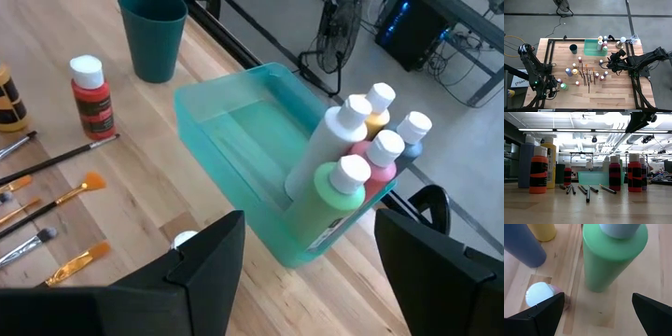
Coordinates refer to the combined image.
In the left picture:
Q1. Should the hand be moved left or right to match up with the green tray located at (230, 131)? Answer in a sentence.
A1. Compared with the jaws, the green tray located at (230, 131) is off to the left.

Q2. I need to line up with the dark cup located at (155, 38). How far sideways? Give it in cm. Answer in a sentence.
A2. The left/right displacement of the dark cup located at (155, 38) relative to the tool tip is 17.8 centimetres to the left.

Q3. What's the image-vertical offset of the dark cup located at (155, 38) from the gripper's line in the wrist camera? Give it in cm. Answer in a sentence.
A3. Relative to where the jaws point in the wrist view, the dark cup located at (155, 38) is 7.6 centimetres up.

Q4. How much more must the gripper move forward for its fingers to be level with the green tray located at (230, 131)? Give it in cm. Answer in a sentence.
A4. In the pointing direction, the distance still to close between the jaws and the green tray located at (230, 131) is 33.5 centimetres.

